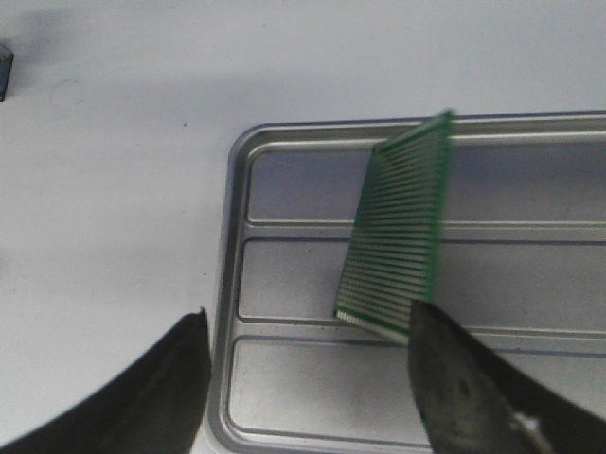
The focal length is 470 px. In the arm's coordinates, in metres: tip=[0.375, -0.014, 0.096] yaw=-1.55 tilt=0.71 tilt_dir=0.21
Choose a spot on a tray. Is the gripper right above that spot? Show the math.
Tray: pixel (306, 383)
Going straight down, the gripper lands at: (345, 358)
Error right in the image ≈ -0.017 m
Error up in the image ≈ -0.010 m
Image right, in the arm's axes = (cos(yaw), sin(yaw)) = (cos(-1.55), sin(-1.55)) = (0.021, -1.000)
Image up, in the arm's axes = (-sin(yaw), cos(yaw)) = (1.000, 0.021)
Move = error right × image right + error up × image up = -0.017 × (0.021, -1.000) + (-0.010) × (1.000, 0.021) = (-0.010, 0.017) m
New position = tip + move = (0.375, -0.014) + (-0.010, 0.017) = (0.365, 0.003) m
Distance to move = √((-0.010)² + 0.017²) = 0.01972 m
Lined up (within 0.02 m)? 0.01972 < 0.02, so yes
